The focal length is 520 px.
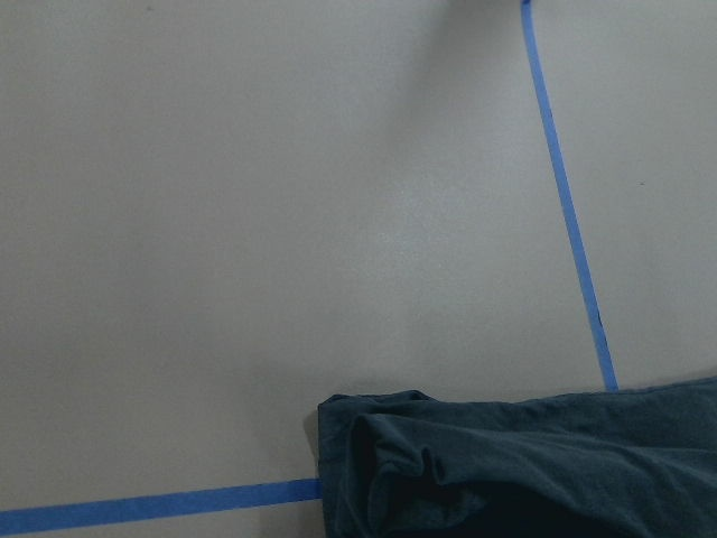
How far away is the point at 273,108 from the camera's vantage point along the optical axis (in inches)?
12.69

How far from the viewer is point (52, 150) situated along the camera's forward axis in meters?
0.276

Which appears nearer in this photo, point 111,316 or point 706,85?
point 111,316

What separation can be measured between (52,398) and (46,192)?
0.105 m

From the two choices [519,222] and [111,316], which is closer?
[111,316]

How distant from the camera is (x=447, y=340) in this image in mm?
306

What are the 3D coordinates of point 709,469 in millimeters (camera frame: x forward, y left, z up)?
(295, -200, -112)

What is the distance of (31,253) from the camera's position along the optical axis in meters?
0.257

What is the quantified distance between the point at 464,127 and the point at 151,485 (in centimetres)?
28.7

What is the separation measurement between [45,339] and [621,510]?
296 millimetres

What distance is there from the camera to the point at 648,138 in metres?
0.411

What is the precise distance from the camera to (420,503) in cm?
24.3

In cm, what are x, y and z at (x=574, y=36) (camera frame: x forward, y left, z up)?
(42.3, -17.5, 19.2)

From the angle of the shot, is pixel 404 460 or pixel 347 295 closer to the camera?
pixel 404 460

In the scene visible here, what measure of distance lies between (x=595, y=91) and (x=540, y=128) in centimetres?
7.2

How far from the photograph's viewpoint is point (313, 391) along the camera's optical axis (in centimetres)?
27.4

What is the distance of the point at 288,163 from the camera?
0.313 metres

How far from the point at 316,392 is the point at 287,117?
168 millimetres

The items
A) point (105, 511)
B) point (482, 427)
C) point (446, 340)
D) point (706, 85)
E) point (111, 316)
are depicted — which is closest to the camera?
point (105, 511)

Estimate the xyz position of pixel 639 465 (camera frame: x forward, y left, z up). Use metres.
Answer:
(0.278, -0.150, -0.104)

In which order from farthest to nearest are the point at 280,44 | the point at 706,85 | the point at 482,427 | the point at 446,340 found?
the point at 706,85
the point at 280,44
the point at 446,340
the point at 482,427

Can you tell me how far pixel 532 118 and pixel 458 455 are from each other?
253mm

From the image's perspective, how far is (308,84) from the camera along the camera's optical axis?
1.100 ft
